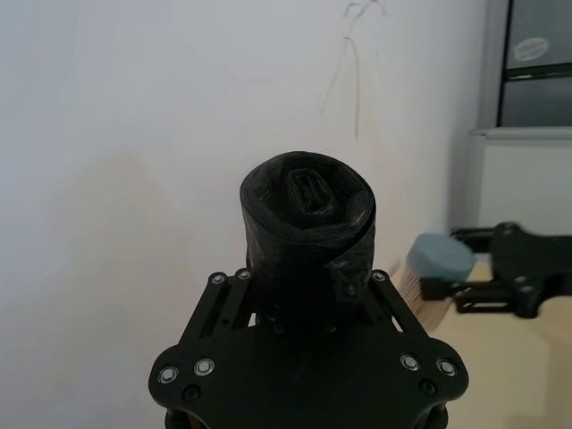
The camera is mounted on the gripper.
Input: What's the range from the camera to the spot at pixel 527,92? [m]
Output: The camera is 1.047 m from the spot at pixel 527,92.
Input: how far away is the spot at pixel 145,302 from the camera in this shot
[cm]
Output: Somewhere near 22.7 cm.
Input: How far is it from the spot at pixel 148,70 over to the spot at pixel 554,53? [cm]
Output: I get 121.3 cm.
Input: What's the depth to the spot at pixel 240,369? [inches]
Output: Roughly 4.1 in from the viewpoint.
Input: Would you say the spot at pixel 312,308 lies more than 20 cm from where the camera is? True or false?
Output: False
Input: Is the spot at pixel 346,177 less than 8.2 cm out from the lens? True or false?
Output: False
